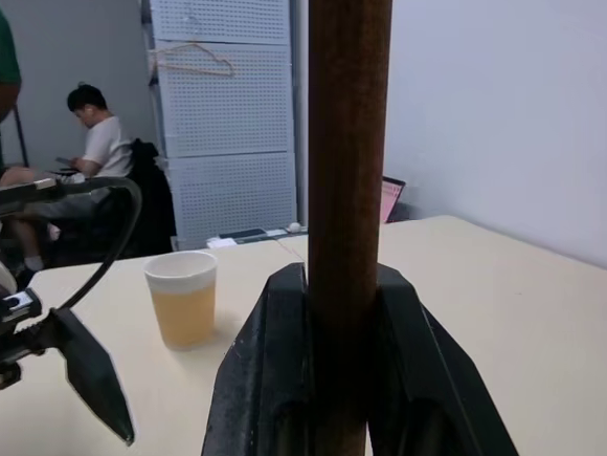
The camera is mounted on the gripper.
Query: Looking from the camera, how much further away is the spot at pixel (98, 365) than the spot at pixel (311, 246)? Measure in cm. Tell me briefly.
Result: About 11 cm further away.
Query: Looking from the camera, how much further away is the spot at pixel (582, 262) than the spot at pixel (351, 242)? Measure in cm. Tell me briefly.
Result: About 62 cm further away.
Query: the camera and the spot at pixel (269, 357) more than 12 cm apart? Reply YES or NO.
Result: NO
